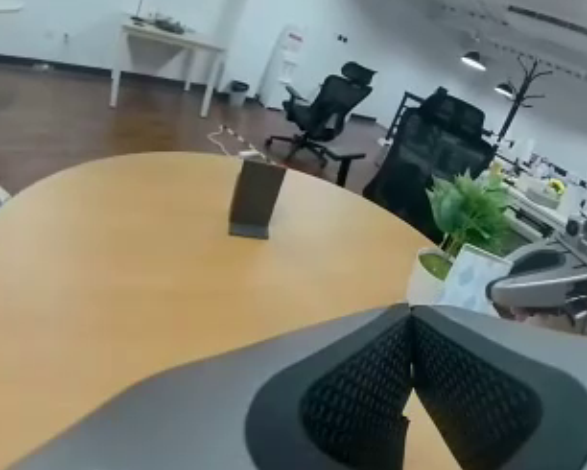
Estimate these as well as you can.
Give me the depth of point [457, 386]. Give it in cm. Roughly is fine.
8
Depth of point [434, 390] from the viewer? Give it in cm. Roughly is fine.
9
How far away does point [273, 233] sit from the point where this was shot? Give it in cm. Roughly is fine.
67
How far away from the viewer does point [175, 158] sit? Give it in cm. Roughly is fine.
80
